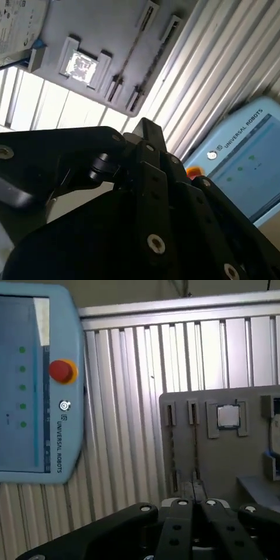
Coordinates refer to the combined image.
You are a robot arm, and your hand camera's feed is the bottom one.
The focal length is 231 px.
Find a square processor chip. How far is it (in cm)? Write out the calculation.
Position in the image: (227, 416)
Opposite edges: (217, 416), (239, 416)
Apparent span = 239 - 217 = 22 px
Real span: about 3.3 cm
Depth = focal length * real span / apparent span = 231 * 3.3 / 22 = 34.6 cm
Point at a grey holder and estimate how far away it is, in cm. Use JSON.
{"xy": [232, 461], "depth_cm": 37.2}
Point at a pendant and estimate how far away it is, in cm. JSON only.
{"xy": [22, 384], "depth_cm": 34.1}
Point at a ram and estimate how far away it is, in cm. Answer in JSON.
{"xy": [173, 449], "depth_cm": 37.1}
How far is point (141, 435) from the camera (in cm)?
37.6
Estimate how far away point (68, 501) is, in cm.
39.2
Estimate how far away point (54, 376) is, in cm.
31.6
